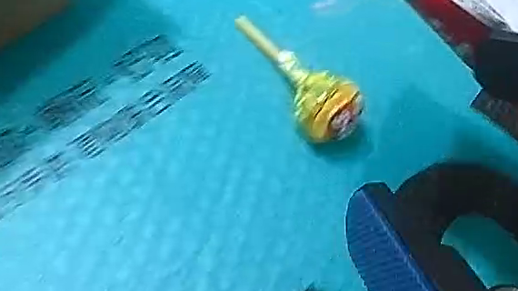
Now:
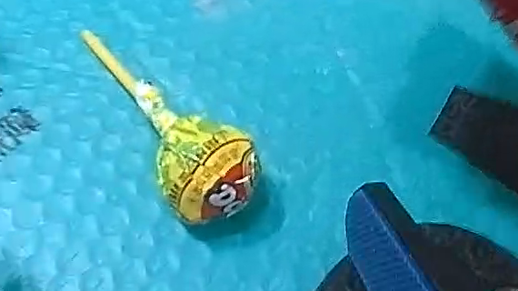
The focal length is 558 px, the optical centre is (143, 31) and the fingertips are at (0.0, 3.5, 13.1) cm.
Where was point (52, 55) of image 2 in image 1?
[215, 30]
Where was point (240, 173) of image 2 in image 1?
[351, 108]
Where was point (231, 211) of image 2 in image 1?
[343, 134]
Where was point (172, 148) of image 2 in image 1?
[305, 93]
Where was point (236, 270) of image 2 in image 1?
[344, 175]
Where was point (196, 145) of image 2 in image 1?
[321, 91]
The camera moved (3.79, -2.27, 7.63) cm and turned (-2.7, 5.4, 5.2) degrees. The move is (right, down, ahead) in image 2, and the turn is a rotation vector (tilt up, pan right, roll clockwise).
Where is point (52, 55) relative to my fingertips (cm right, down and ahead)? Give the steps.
Match in image 1: (215, 30)
Lens distortion: small
Without the rotation = (215, 30) rotated by (2.7, -5.4, -5.2) degrees = (161, 0)
Disparity in x = 161 − 52 = 109 px
Pixels from centre = 161 − 143 = 18 px
Depth = (focal length × move right − pixels from centre × move ahead) ÷ disparity = (558 × 3.79 − 18 × 7.63) ÷ 109 = (2114.82 − 137.34) ÷ 109 = 1977.48 ÷ 109 = 18.1 cm
Right of the camera = (x − centre x) × depth ÷ focal length = (52 − 143) × 18.1 ÷ 558 = -3.0 cm
Down from the camera = (y − centre y) × depth ÷ focal length = (55 − 31) × 18.1 ÷ 558 = 0.8 cm
From the fingertips = (right, down, depth) − fingertips = (-3.0, 0.8, 18.1) − (0.0, 3.5, 13.1) = (-3.0, -2.7, 5.0) cm
Between the fingers? no
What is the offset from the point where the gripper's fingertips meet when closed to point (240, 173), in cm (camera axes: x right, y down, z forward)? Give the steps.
Match in image 1: (351, 108)
Lens distortion: noticeable, but triangulation still works here
Without the rotation = (351, 108) rotated by (2.7, -5.4, -5.2) degrees = (297, 63)
Disparity in y = 63 − 173 = -110 px
Pixels from centre = 63 − 31 = 32 px
Depth = (focal length × move down − pixels from centre × move ahead) ÷ disparity = (558 × (-2.27) − 32 × 7.63) ÷ (-110) = (-1266.66 − 244.16) ÷ (-110) = -1510.82 ÷ (-110) = 13.7 cm
Right of the camera ≈ 2.5 cm
Down from the camera ≈ 3.6 cm
From the fingertips = (right, down, depth) − fingertips = (2.5, 3.6, 13.7) − (0.0, 3.5, 13.1) = (2.5, 0.1, 0.6) cm
Between the fingers? maybe
